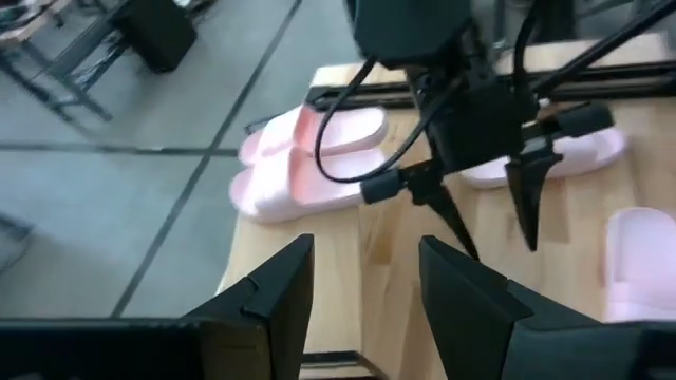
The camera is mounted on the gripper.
**How much distance separates the camera from pixel 74,67, in m? No need to be exact.**
2.9 meters

**Distance of pixel 228,20 from the lens, in m? No need to be exact.**
3.6 meters

**please estimate depth for pixel 88,39
Give it in m. No need to be exact.**
3.0 meters

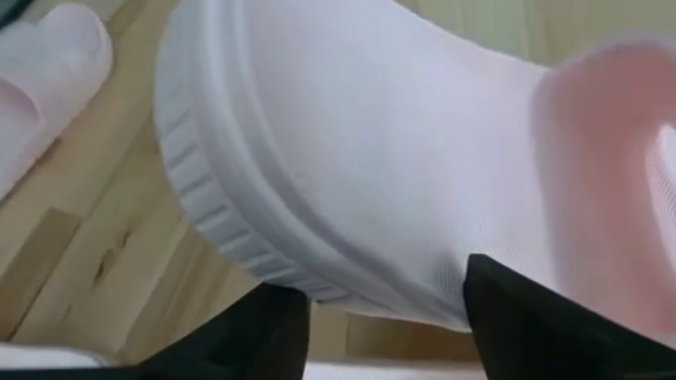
**How much distance separates the camera from pixel 14,213, in m? No need to be exact.**
0.4 meters

**Distance of pixel 119,299 from the lens, in m? No need to be exact.**
0.4 meters

**please estimate depth for pixel 51,40
Give it in m. No need to be exact.**
0.4 meters

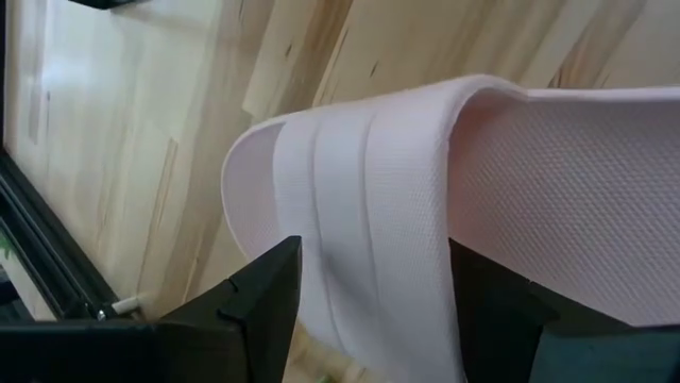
**How much distance separates the camera from pixel 589,142, in m? No need to be exact.**
0.1 meters

**Distance of pixel 209,214 from the lens, in m? No need to be exact.**
0.2 meters

**please estimate depth for pixel 658,261
Give it in m. No need to be exact.**
0.1 meters

